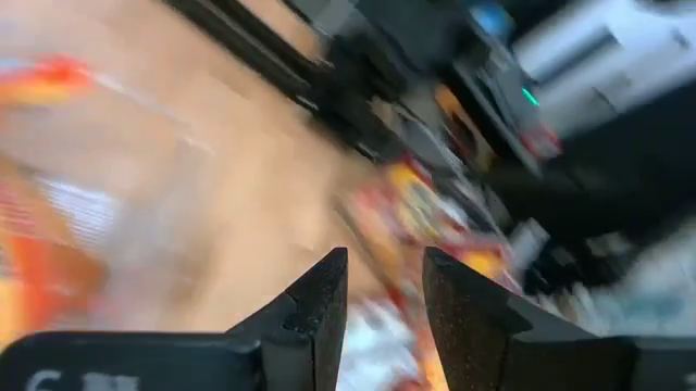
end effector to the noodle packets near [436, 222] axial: 29.0 cm
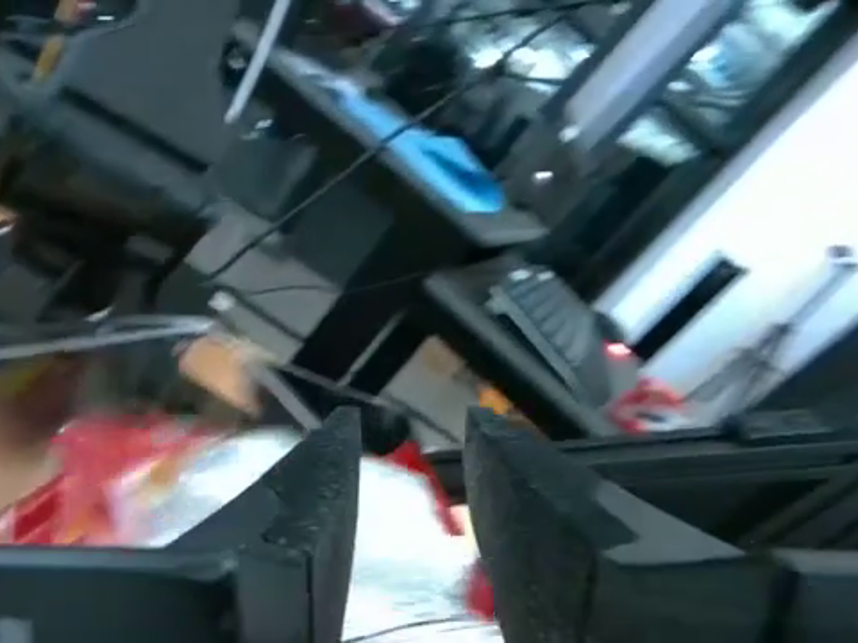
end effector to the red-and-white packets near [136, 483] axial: 4.7 cm
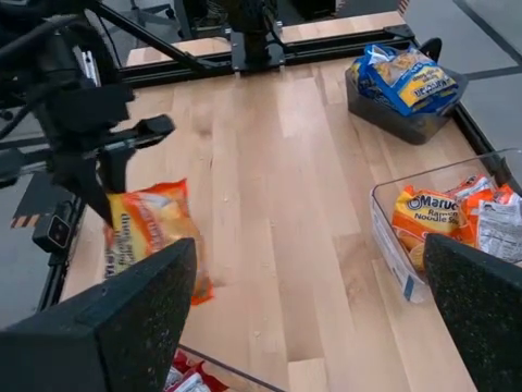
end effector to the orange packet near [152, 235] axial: 22.2 cm
